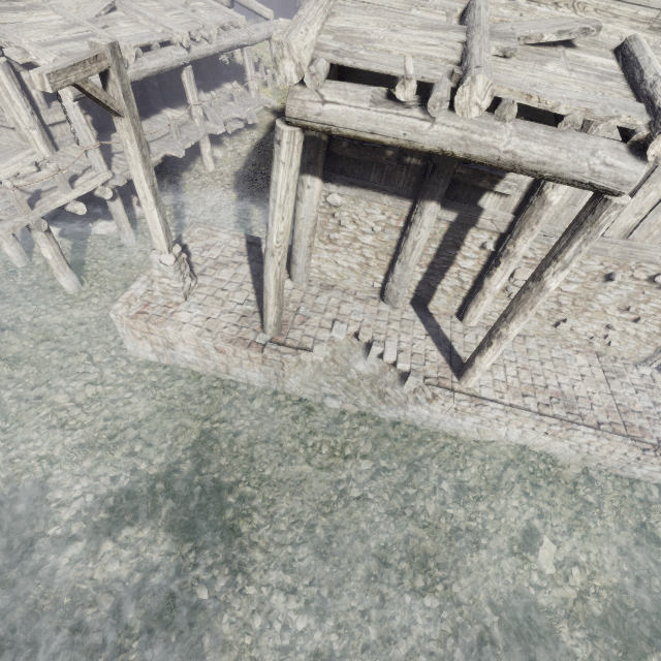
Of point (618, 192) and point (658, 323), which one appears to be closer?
point (618, 192)

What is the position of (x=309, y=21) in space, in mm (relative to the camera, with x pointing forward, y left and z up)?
(4066, 261, 3806)

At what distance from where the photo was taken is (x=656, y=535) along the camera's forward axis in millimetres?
6992

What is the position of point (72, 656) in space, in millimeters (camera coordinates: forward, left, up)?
(5148, 4014, -5076)

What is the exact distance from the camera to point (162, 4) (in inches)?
458

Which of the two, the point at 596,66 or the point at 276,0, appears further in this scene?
the point at 276,0

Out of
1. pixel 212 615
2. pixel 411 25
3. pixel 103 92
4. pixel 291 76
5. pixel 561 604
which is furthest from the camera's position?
pixel 561 604

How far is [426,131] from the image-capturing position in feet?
13.6

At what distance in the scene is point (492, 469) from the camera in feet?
24.9

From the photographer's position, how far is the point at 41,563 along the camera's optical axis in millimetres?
5840

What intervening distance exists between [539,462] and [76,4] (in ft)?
57.7

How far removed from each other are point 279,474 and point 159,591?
2.73m

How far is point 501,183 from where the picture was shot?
6.34 meters

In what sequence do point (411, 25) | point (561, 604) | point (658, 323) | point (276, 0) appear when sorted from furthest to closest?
1. point (276, 0)
2. point (658, 323)
3. point (561, 604)
4. point (411, 25)

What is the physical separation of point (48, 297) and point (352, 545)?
34.8ft

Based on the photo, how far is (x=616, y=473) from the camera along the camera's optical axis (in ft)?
25.4

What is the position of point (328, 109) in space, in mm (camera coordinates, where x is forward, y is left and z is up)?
(4176, 20, 2786)

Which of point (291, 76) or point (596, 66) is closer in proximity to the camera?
point (291, 76)

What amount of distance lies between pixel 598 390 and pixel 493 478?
11.4 ft

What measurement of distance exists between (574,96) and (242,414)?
8.03m

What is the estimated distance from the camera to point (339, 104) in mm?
4133

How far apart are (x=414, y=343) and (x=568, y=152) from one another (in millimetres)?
4962

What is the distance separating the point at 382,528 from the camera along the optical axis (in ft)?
21.9
